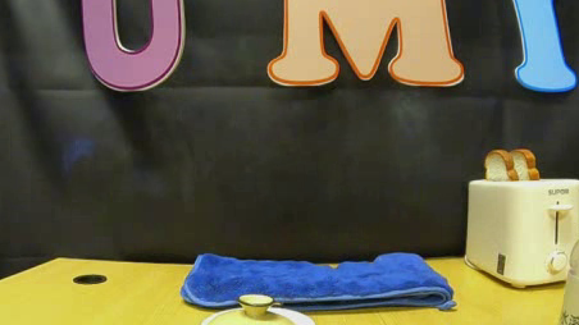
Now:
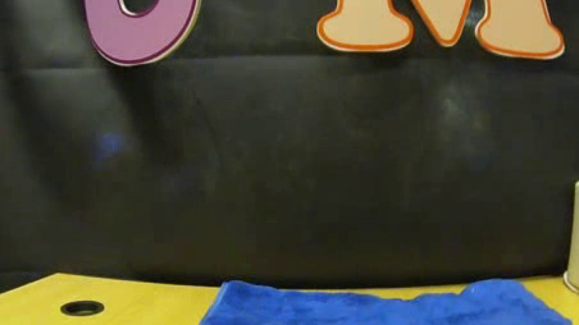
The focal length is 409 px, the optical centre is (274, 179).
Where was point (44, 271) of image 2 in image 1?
[49, 256]
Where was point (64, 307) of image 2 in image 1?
[76, 279]
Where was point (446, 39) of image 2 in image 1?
[365, 74]
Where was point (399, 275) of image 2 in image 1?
[330, 252]
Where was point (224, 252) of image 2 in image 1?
[199, 238]
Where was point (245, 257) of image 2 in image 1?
[215, 241]
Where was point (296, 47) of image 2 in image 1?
[253, 81]
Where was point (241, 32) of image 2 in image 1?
[212, 68]
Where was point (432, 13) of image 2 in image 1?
[354, 54]
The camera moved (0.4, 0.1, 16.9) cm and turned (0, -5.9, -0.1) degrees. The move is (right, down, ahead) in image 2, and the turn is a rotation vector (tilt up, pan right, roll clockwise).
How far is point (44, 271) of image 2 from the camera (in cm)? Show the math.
Match in image 1: (49, 256)
Lens distortion: too large to triangulate
Depth by eye ≈ 54.8 cm
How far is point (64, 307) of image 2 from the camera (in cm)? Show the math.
Match in image 1: (76, 279)
Lens distortion: too large to triangulate
Depth by eye ≈ 42.0 cm
